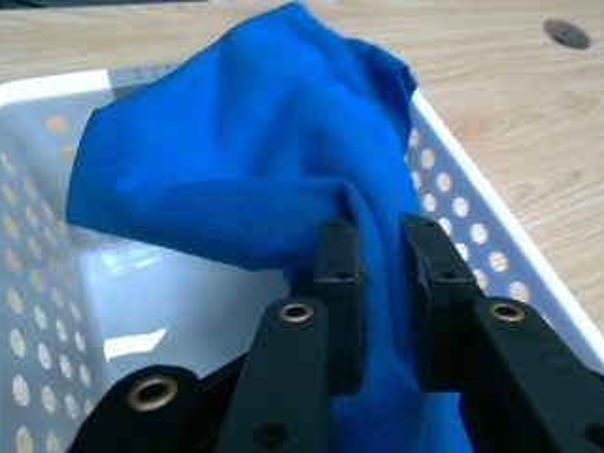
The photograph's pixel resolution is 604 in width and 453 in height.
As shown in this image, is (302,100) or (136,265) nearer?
(302,100)

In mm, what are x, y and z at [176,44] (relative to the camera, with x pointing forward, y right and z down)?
(302, -89, -131)

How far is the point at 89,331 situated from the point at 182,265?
0.158ft

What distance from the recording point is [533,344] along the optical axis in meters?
0.06

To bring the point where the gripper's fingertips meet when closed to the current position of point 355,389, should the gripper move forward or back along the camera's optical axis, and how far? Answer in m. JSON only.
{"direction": "back", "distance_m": 0.035}

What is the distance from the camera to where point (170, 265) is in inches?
8.20

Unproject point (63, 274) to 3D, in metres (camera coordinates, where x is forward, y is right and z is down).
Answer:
(0.178, -0.099, 0.020)

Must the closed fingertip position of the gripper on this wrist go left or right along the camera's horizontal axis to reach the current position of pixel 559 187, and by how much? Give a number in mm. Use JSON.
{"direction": "right", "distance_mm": 159}

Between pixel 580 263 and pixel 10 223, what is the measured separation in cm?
28.3

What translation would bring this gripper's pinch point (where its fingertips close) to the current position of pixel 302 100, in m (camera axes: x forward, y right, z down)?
(0.028, -0.019, -0.050)

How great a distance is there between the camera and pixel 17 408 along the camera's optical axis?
114 mm

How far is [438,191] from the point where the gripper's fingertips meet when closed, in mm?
84

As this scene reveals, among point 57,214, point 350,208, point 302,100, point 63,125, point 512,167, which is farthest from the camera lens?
point 512,167

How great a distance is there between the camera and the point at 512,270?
0.15 metres

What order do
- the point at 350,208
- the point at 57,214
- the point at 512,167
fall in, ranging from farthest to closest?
the point at 512,167
the point at 57,214
the point at 350,208

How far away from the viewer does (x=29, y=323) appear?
135mm

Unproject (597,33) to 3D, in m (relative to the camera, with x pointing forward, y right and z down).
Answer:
(0.392, 0.303, -0.199)

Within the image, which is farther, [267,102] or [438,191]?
[438,191]

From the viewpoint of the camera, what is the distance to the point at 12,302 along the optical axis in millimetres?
129

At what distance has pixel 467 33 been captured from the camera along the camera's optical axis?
1.177 ft

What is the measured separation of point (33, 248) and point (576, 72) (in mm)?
422

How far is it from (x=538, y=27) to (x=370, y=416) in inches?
17.44

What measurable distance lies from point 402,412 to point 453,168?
119 mm

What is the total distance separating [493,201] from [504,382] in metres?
0.12

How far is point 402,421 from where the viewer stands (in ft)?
0.25

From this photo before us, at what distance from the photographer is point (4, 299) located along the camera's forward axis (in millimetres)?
125

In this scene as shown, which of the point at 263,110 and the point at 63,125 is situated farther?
the point at 63,125
